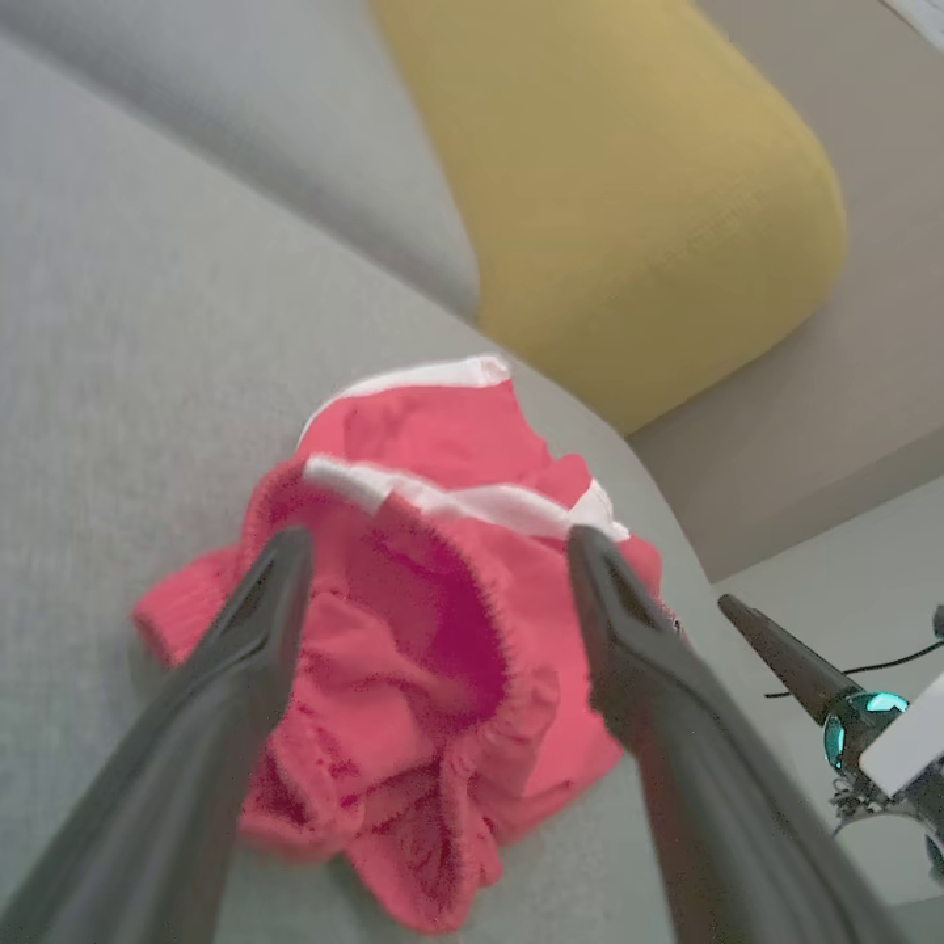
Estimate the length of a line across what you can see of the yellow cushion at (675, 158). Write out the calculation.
True span ≈ 34.0 cm
Edge pixels: (466, 228), (797, 118)
Span in the image = √((797 − 466)² + (228 − 118)²) = 349 px
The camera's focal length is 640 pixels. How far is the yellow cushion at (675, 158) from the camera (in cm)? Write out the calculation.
Distance from the camera = focal length × true span / span in the image = 640 × 34.0 / 349 = 62.3 cm
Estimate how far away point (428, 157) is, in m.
0.74
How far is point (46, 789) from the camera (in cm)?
12.9
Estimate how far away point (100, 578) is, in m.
0.16
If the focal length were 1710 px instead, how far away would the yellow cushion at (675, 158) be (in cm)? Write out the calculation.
Distance from the camera = focal length × true span / span in the image = 1710 × 34.0 / 349 = 166.6 cm
